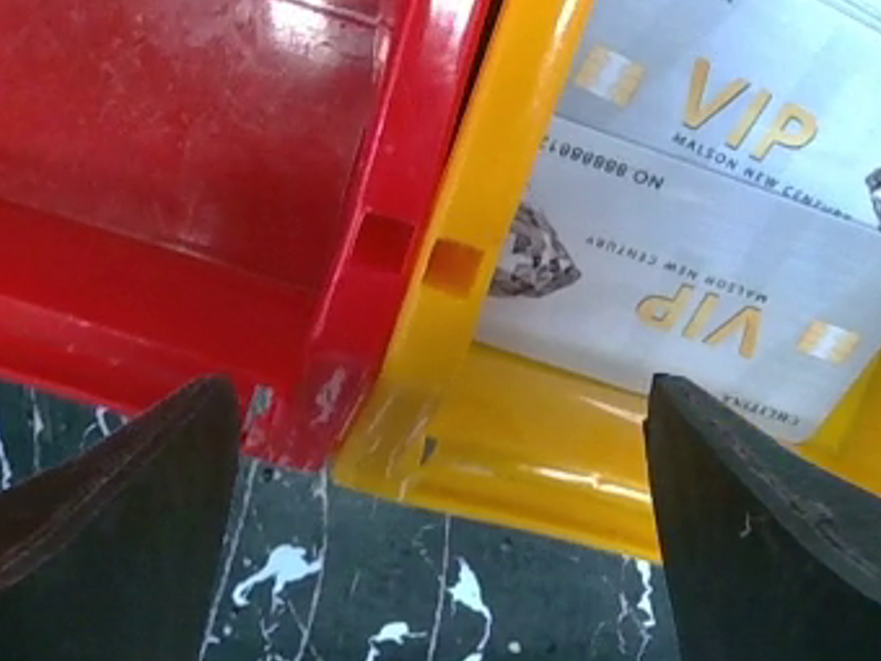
Q1. Would shoving the card at [646, 265] leftward bring it closer to the middle of the picture?
A1. yes

Q2. Suppose another picture is butted against this photo's left edge. Is the card at [646, 265] nearer that shared border than the opposite edge?
A2. no

